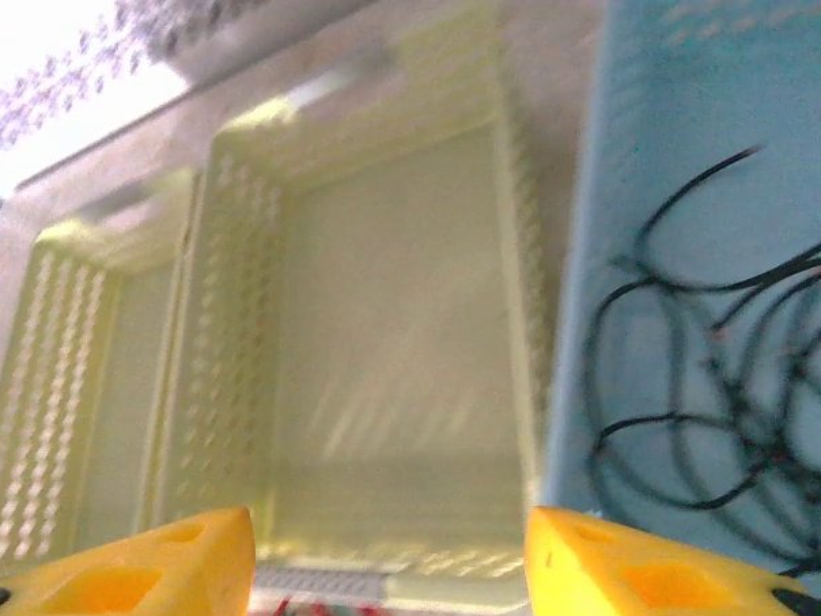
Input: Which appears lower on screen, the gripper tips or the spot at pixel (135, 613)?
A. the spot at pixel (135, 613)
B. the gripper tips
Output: A.
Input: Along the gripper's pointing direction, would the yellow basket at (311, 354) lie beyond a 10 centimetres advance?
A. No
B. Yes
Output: B.
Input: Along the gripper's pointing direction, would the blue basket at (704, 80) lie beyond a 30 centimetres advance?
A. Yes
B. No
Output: B.
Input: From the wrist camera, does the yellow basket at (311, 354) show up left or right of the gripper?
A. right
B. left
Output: B.
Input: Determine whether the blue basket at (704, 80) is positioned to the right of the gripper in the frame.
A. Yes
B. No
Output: A.
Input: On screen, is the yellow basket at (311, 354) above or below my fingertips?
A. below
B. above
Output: B.
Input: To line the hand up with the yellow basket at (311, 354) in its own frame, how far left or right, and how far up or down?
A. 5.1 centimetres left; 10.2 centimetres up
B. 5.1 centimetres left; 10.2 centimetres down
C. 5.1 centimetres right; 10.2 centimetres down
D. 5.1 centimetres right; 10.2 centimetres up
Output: B.
